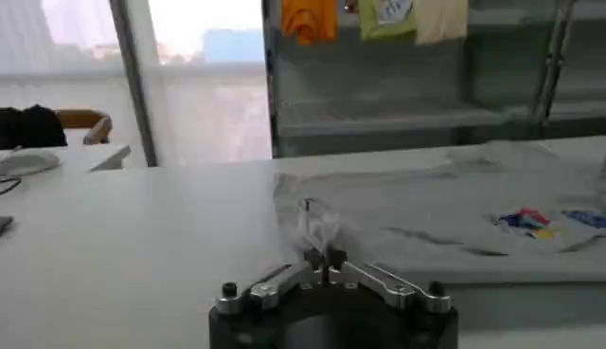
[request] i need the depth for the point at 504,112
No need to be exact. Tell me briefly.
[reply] The point at 504,112 is at a depth of 125 cm.
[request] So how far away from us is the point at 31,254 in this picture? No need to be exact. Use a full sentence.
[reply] The camera is separated from the point at 31,254 by 35 cm.
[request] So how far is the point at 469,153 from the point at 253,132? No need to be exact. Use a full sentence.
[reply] The distance separating the point at 469,153 and the point at 253,132 is roughly 129 cm.
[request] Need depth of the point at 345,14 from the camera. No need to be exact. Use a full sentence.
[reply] The distance between the lens and the point at 345,14 is 105 cm.
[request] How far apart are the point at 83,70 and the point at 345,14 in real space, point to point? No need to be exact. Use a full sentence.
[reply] The real-world distance between the point at 83,70 and the point at 345,14 is approximately 138 cm.
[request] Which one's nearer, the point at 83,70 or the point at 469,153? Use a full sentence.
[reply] Of the point at 83,70 and the point at 469,153, the one in front from the camera's view is the point at 469,153.
